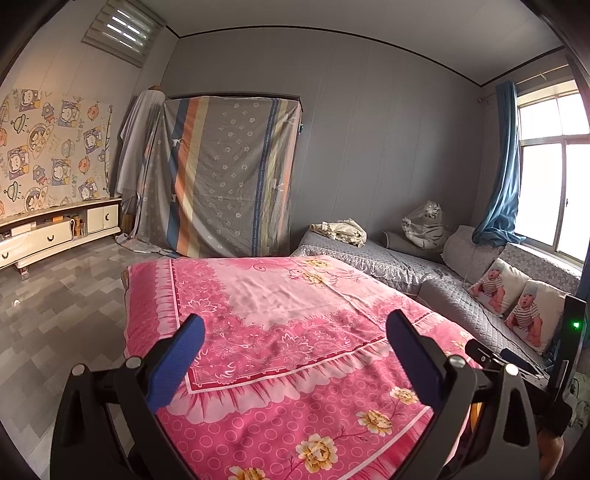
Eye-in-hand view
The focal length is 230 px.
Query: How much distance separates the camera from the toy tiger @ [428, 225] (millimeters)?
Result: around 2080 mm
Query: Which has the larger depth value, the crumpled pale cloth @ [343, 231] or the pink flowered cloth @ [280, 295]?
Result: the crumpled pale cloth
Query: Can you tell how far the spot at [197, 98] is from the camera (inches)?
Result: around 67.6 in
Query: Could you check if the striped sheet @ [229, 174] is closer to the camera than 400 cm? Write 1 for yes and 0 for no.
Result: 1
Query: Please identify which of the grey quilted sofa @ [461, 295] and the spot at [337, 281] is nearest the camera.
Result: the spot at [337, 281]
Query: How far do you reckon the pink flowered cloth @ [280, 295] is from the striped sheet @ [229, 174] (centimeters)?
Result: around 165.3 cm
